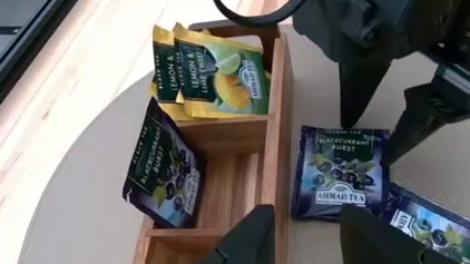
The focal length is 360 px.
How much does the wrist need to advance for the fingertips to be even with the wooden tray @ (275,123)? Around 5.1 in forward.
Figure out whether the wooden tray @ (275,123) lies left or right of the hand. It's left for the wooden tray @ (275,123).
